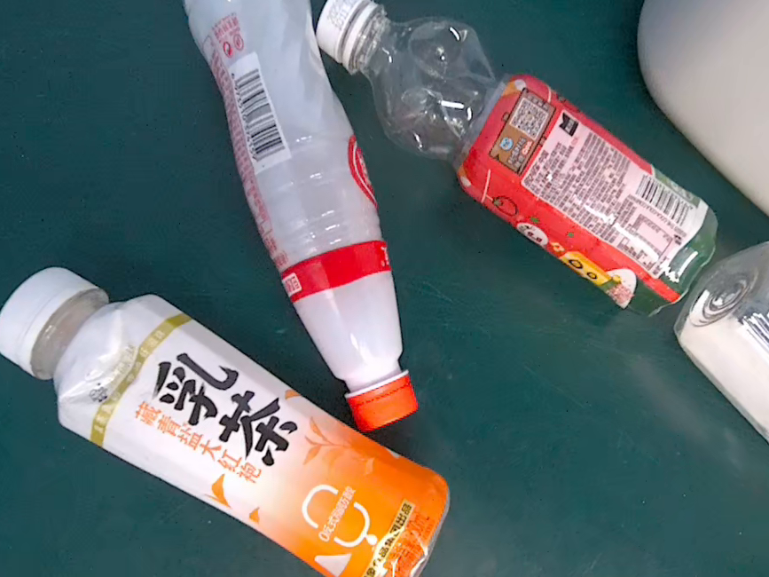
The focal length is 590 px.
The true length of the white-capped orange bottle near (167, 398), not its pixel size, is 18.5 cm.
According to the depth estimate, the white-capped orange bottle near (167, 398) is 22.3 cm from the camera.
